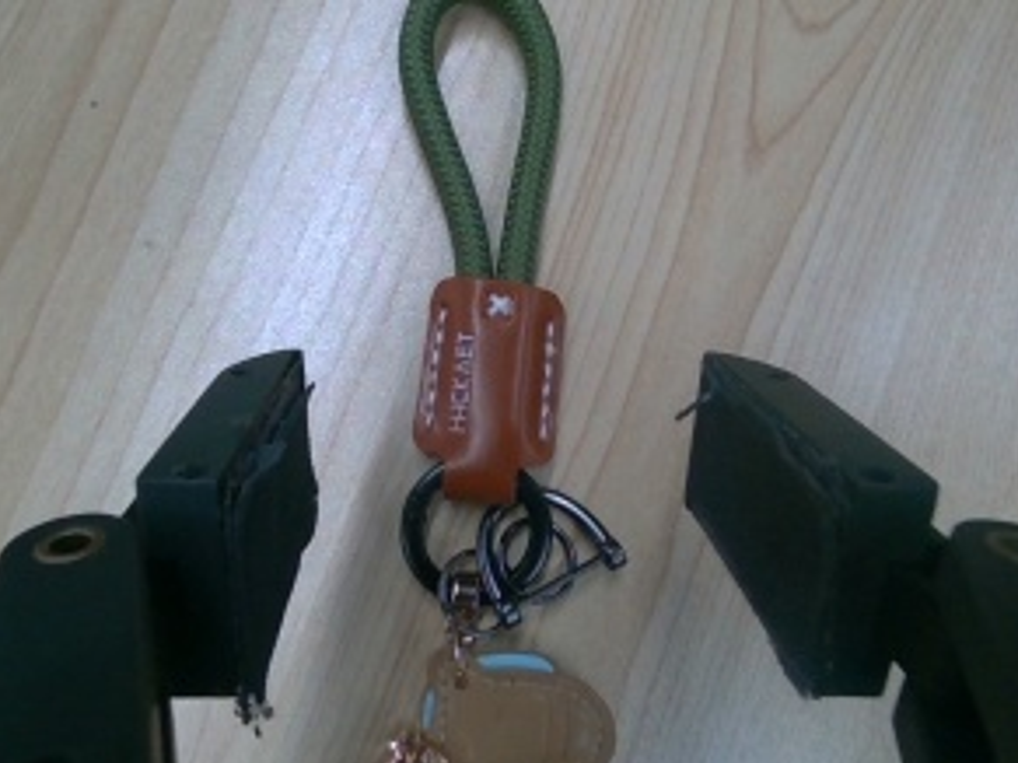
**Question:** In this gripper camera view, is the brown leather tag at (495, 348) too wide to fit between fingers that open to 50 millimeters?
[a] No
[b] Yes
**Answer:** a

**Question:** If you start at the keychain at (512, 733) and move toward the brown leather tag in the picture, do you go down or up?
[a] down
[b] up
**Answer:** b

